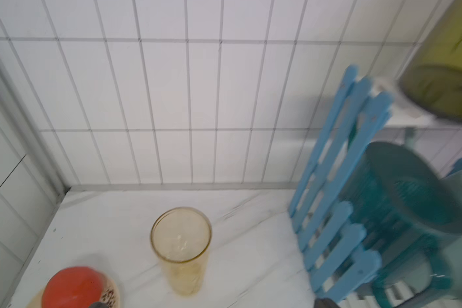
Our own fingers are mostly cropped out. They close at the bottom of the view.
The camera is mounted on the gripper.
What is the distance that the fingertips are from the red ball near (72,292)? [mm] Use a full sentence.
The separation between the fingertips and the red ball near (72,292) measures 305 mm.
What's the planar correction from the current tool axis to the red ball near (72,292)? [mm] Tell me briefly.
It's 184 mm to the left and 188 mm down.
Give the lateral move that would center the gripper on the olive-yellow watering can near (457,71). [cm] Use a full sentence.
Centering the tool tip on the olive-yellow watering can near (457,71) calls for a sideways translation of 28.7 cm to the right.
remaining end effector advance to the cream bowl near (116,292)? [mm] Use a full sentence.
Ignoring sideways offset, the cream bowl near (116,292) is ahead of the fingertips along the gripper's pointing direction by 193 mm.
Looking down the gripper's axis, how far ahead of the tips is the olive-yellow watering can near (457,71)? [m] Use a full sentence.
Depth-wise, along the approach, the olive-yellow watering can near (457,71) lies in front of the fingers by 0.209 m.
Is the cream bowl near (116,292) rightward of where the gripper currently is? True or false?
false
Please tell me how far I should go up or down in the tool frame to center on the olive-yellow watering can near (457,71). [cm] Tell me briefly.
It's 8.1 cm up in the gripper's frame.
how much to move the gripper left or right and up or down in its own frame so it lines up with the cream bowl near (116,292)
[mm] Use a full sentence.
The gripper should go 141 mm to the left and 237 mm down.
